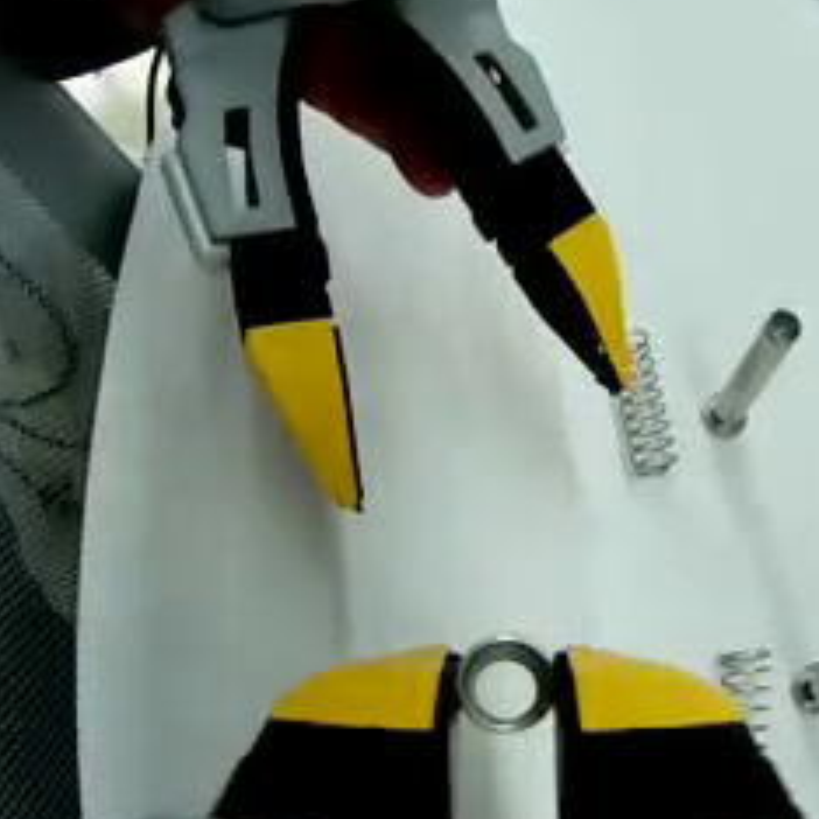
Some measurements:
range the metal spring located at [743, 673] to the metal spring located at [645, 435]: 87 millimeters.
